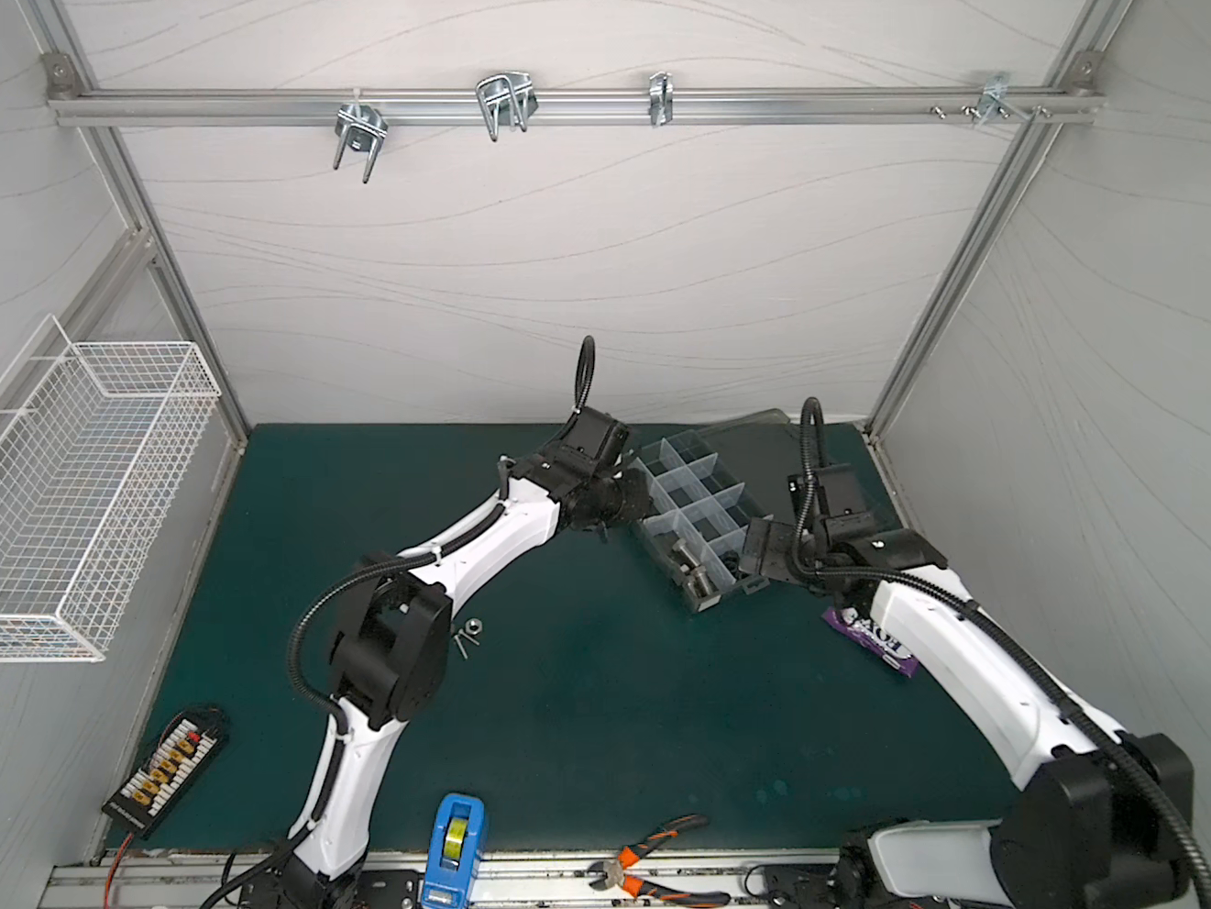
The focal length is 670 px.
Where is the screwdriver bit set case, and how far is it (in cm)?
(192, 735), 86.2 cm
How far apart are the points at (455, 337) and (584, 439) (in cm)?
46.7
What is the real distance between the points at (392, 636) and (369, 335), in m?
0.679
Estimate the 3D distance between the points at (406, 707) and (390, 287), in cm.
71.9
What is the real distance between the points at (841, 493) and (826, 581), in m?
0.093
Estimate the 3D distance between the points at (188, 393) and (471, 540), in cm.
39.9
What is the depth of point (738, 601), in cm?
97.9
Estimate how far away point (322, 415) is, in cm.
126.3
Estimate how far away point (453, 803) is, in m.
0.781
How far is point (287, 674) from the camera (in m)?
0.512
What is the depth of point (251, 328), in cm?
110.2
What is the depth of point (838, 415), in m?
1.276
